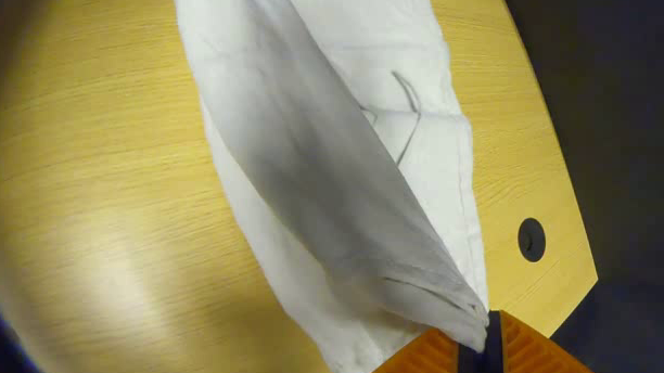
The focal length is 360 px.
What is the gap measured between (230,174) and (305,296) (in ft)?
0.296

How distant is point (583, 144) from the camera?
1.206 feet

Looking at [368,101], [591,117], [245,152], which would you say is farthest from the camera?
[591,117]

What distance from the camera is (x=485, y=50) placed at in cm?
36.5

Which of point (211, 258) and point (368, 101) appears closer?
point (211, 258)

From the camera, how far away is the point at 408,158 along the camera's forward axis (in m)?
0.266

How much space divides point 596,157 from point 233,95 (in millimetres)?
430

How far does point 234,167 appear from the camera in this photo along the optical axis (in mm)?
204

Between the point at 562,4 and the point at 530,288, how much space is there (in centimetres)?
40.7

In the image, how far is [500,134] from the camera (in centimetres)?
34.5

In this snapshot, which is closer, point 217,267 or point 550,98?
point 217,267

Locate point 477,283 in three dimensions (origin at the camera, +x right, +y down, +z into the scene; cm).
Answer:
(12.0, 9.8, 27.1)

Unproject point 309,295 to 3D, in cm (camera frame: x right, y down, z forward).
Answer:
(-1.7, 7.1, 19.6)

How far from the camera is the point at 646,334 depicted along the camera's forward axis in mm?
284

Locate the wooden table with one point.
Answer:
(83, 200)

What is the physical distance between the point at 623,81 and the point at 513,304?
0.320m

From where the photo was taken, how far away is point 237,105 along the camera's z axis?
18.9 cm

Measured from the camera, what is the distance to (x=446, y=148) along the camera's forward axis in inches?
11.29
